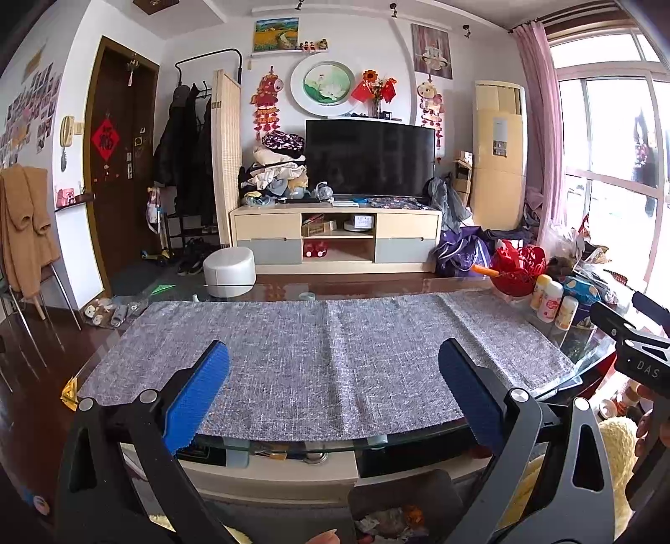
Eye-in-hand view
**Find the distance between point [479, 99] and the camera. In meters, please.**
1.54

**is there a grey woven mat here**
Yes

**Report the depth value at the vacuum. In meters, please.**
Not found

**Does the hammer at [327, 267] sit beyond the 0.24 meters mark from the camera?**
Not in view

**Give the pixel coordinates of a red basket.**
[519, 268]

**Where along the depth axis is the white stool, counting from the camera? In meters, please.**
1.31

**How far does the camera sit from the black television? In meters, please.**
1.91

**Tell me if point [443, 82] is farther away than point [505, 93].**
Yes

